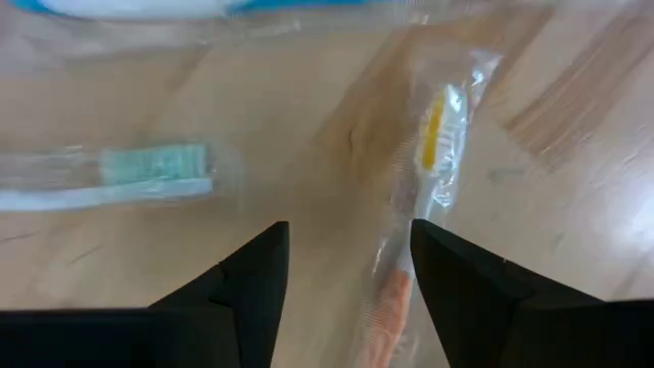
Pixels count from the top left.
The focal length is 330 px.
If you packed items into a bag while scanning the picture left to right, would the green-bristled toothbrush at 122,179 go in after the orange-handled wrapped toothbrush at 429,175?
No.

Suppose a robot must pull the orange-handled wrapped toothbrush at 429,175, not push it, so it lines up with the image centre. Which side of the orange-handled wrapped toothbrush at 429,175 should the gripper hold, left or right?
Left.

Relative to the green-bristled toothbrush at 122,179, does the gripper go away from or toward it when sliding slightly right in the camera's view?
Away from.

